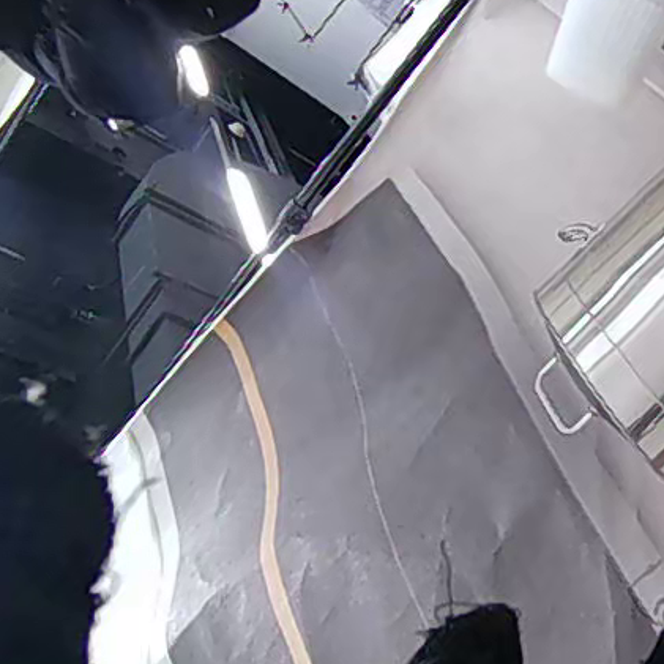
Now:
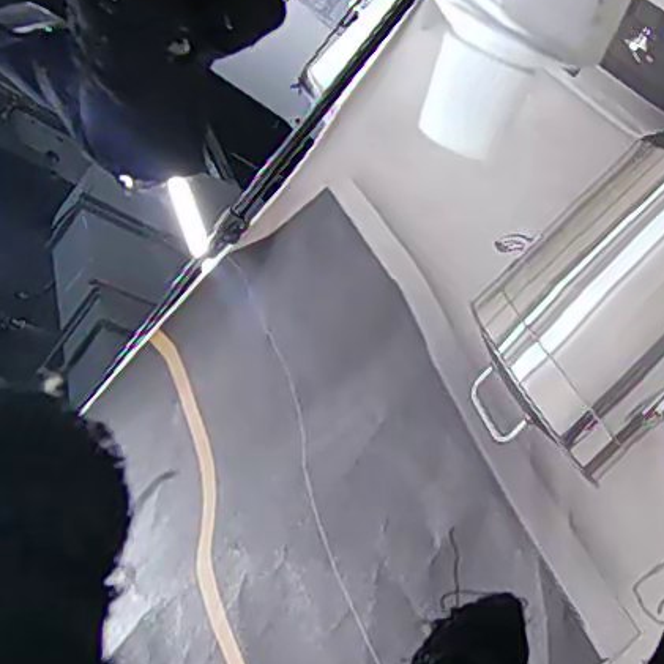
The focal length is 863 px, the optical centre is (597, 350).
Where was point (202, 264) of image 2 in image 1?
[264, 257]
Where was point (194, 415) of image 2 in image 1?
[257, 405]
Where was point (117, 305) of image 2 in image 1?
[180, 297]
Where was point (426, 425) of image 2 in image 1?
[489, 416]
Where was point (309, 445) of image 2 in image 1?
[372, 435]
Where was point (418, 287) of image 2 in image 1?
[481, 278]
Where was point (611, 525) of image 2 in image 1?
out of view
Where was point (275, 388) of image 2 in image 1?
[337, 378]
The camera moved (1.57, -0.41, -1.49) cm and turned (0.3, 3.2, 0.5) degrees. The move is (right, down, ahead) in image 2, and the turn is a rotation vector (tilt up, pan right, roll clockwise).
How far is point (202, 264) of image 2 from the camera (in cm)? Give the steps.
Same point in image 1: (264, 257)
Lens distortion: small
Corrected for the turn = (264, 257) rotated by (-0.3, -3.2, -0.5) degrees = (207, 263)
Parallax in x = 207 - 202 = 5 px, too small to triangulate
Estimated depth ≈ 122.0 cm
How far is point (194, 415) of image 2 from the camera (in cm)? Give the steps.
Same point in image 1: (257, 405)
Lens distortion: small
Corrected for the turn = (257, 405) rotated by (-0.3, -3.2, -0.5) degrees = (200, 414)
Parallax in x = 200 - 194 = 6 px, too small to triangulate
Estimated depth ≈ 108.1 cm
